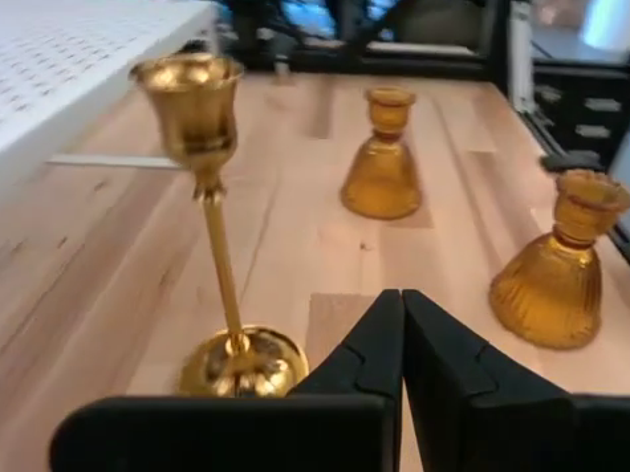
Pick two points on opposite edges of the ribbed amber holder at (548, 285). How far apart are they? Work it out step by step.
Real size ≈ 11.1 cm
Edge pixels: (535, 344), (581, 170)
Size in pixels = √((581 - 535)² + (344 - 170)²) = 180 px
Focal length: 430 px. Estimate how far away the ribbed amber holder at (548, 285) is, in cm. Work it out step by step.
Distance from the camera = focal length · real size / size in pixels = 430 · 11.1 / 180 = 26.5 cm
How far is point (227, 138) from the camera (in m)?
0.15
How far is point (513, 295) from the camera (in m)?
0.28
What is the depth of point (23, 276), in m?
0.30
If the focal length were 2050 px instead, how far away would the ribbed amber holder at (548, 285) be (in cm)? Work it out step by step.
Distance from the camera = focal length · real size / size in pixels = 2050 · 11.1 / 180 = 126.4 cm
